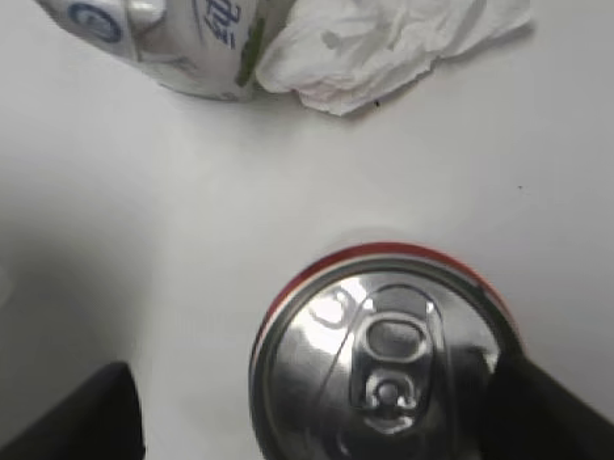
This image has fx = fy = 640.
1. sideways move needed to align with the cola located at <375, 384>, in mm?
right by 11
